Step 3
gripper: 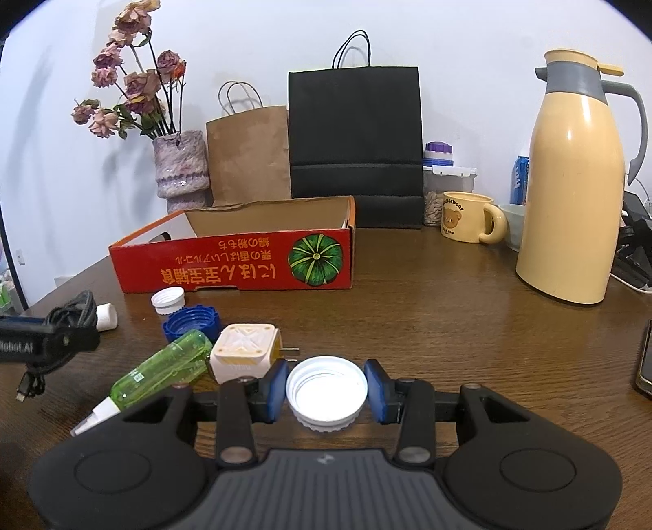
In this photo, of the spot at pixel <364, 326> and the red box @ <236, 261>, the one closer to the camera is the spot at pixel <364, 326>.
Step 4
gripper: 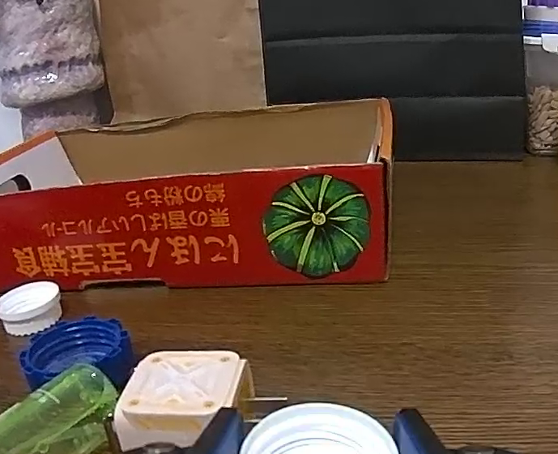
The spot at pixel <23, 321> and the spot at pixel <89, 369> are 12 cm apart.
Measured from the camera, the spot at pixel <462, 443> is 20 cm away.
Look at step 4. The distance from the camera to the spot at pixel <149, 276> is 35 cm.
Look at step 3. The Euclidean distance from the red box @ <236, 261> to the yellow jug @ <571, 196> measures 38 cm.
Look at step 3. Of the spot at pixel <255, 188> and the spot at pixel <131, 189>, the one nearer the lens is the spot at pixel <255, 188>.
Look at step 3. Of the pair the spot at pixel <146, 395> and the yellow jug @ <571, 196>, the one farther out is the yellow jug @ <571, 196>.
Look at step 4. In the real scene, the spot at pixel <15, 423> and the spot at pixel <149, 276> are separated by 17 cm, point to point.
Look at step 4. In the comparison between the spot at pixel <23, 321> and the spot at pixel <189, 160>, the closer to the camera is the spot at pixel <23, 321>.
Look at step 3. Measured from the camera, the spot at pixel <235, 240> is 31 cm away.
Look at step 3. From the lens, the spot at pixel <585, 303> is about 26 cm away.
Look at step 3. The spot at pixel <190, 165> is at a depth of 58 cm.
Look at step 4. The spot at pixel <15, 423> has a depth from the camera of 19 cm.
